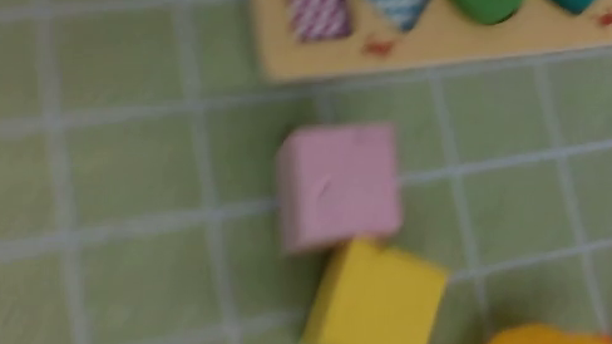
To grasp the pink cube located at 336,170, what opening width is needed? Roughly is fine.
~2 inches
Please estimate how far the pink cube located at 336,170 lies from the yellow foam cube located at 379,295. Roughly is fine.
~2 inches
